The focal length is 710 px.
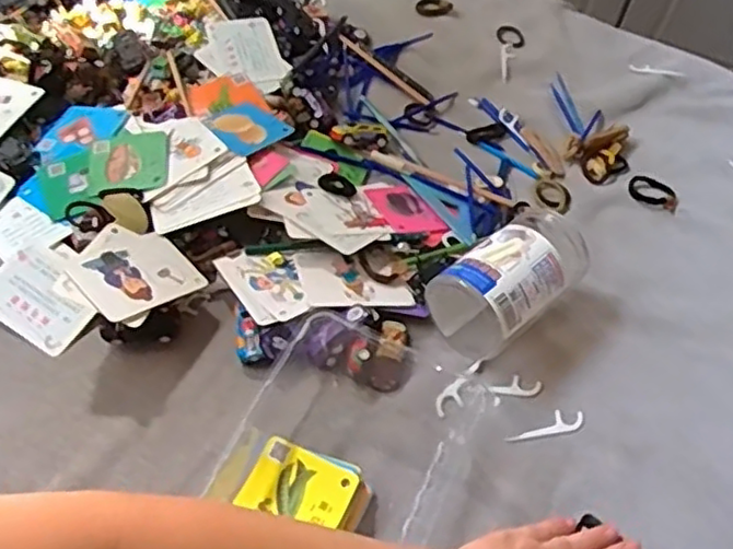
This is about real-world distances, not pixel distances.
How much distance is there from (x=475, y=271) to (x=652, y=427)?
0.204 metres

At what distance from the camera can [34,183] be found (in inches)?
26.88

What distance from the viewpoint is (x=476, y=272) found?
59.1cm

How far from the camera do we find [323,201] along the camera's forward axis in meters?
0.689

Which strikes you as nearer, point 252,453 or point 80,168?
point 252,453

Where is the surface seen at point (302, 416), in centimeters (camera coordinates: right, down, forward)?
(-5.2, 11.6, 57.9)

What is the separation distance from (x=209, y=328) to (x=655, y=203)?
0.494 metres

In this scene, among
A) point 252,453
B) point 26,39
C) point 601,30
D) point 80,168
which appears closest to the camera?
point 252,453

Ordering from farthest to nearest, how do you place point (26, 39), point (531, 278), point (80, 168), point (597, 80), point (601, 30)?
point (601, 30) → point (597, 80) → point (26, 39) → point (80, 168) → point (531, 278)

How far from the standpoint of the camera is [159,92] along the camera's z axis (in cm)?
79.6

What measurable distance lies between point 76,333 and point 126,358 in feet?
0.165

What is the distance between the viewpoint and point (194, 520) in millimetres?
326

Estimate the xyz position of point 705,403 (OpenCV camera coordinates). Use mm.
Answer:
(300, 114, 630)

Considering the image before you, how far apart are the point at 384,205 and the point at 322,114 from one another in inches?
5.88

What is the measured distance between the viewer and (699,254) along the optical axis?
28.97 inches

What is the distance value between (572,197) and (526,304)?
0.230 metres

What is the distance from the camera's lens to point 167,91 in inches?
31.41

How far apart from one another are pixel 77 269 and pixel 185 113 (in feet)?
0.827

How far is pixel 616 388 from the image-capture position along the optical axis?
627mm

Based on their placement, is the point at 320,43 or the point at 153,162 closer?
the point at 153,162

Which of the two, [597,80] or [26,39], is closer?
[26,39]

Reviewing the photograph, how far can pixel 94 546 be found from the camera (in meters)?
0.292

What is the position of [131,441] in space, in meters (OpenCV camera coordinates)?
(-0.185, 0.132, 0.560)
